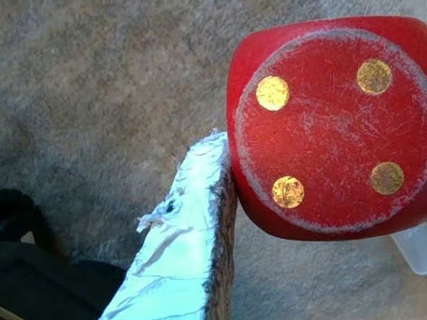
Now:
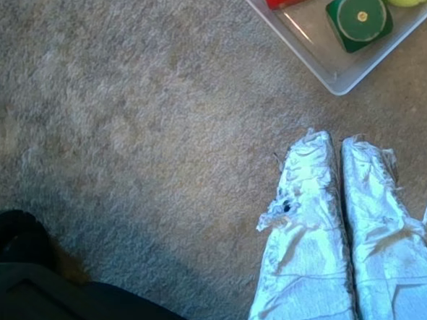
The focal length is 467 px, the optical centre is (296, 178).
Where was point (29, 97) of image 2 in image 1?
[118, 196]
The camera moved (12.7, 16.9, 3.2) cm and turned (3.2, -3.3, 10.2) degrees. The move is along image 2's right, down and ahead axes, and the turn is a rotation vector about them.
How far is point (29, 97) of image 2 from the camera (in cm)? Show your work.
Same point in image 1: (118, 196)
Lens distortion: small
With the camera's turn undone = (118, 196) rotated by (-3.2, 3.3, -10.2) degrees = (155, 250)
Parallax in y = 250 - 97 = 153 px
Pixels from centre = 250 - 178 = 72 px
Depth = (focal length * move down - pixels from centre * move ahead) / parallax = (467 * 16.9 - 72 * 3.2) / 153 = (7892.3 - 230.4) / 153 = 7661.9 / 153 = 50.1 cm
